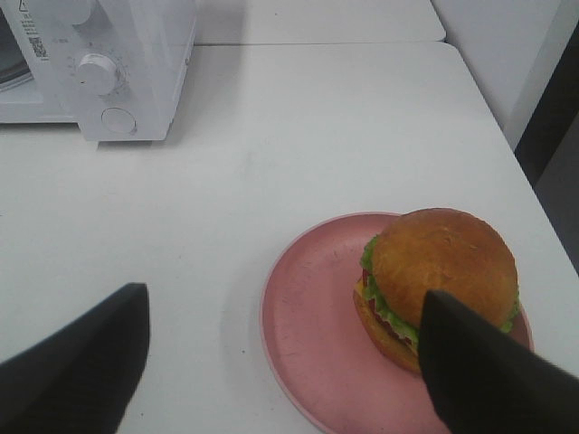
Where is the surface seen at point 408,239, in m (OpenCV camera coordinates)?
(0.080, 0.026, 0.307)

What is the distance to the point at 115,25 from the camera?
418 mm

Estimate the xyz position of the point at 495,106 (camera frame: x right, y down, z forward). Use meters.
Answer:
(0.267, -0.123, 0.594)

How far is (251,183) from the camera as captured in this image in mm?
489

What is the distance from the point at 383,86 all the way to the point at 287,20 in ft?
0.740

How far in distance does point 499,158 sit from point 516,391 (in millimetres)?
468

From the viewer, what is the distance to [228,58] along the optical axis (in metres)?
0.664

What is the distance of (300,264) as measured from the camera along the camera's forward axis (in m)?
0.394

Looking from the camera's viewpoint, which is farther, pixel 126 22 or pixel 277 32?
pixel 277 32

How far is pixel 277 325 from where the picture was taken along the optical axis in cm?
35.9

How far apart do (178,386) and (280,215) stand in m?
0.184

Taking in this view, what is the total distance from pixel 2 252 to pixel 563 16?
0.609m

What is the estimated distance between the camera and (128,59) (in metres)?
0.444

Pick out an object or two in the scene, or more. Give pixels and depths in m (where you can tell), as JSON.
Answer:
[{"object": "pink plate", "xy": [313, 325], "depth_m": 0.360}, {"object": "burger", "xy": [441, 285]}, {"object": "microwave", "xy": [136, 62], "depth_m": 0.447}]

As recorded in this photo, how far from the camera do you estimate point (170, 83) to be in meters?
0.530

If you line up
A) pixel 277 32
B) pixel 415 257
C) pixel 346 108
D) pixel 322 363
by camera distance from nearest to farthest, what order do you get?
pixel 415 257
pixel 322 363
pixel 346 108
pixel 277 32

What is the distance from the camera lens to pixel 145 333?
0.105 m

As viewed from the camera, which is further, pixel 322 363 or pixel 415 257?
pixel 322 363
